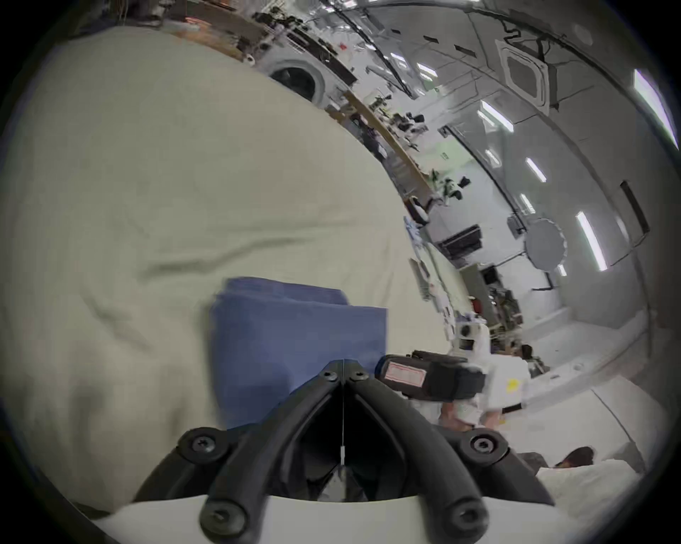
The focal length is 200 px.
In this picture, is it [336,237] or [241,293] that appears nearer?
[241,293]

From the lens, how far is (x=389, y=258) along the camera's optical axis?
499 millimetres

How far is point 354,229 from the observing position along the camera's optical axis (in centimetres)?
41.3

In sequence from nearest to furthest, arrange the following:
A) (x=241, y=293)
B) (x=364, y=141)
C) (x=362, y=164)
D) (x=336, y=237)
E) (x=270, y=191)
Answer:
1. (x=241, y=293)
2. (x=270, y=191)
3. (x=336, y=237)
4. (x=362, y=164)
5. (x=364, y=141)

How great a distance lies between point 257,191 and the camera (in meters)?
0.244

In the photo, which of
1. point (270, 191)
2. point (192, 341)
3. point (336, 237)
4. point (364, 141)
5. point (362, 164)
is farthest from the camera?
point (364, 141)

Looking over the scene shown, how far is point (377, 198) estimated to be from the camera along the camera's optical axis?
67.9 cm

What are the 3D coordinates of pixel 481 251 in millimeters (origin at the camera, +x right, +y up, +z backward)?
(4588, 701, -5581)

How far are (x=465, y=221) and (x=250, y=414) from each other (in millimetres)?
5466

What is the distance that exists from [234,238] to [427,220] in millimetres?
4347

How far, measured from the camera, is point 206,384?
113 mm

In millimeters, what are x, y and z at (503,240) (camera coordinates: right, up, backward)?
(5274, 1043, -5153)

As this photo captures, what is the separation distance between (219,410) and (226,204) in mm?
204

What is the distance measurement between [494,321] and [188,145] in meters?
3.881

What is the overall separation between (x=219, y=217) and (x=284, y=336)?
0.140 metres

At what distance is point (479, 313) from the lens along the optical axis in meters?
2.867

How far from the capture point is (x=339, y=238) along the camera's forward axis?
1.157ft

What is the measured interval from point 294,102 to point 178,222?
28.59 inches

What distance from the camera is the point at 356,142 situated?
96.8 centimetres

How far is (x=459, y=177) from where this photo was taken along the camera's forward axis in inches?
154.70

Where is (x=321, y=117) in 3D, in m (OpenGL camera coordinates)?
(-0.086, 0.680, -0.712)

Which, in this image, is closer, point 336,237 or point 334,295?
point 334,295
